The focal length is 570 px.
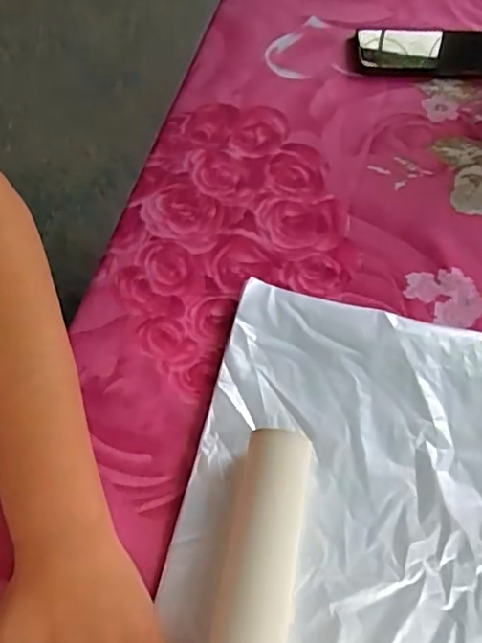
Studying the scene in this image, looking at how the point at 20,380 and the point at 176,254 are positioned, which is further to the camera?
the point at 176,254

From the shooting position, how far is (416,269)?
471 millimetres

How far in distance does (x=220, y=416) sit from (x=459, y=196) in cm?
29.5

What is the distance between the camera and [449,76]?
58.5 cm

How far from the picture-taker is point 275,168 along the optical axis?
1.730 feet

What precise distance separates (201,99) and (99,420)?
35.1cm

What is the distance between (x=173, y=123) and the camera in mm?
563

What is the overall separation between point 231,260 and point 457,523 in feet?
0.820

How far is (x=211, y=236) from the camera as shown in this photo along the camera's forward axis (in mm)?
485

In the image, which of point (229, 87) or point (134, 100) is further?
point (134, 100)

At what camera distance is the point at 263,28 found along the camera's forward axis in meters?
0.666

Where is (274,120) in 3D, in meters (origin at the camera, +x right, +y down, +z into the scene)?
(0.033, -0.199, 0.557)

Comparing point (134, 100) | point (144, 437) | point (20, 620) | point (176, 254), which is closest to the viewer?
point (20, 620)

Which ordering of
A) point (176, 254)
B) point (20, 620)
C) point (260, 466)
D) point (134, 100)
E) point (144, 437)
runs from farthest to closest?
point (134, 100) > point (176, 254) > point (144, 437) > point (260, 466) > point (20, 620)

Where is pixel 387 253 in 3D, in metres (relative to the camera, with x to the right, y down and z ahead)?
(0.122, -0.057, 0.478)

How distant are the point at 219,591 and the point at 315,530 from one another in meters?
0.069

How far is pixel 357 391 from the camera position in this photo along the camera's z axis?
0.407 m

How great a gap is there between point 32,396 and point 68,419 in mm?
23

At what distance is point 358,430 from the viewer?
394 mm

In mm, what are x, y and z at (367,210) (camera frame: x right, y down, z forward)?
(110, -98, 499)

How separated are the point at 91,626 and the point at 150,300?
0.229m

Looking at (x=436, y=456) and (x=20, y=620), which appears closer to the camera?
(x=20, y=620)

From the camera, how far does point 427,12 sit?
62.9 cm
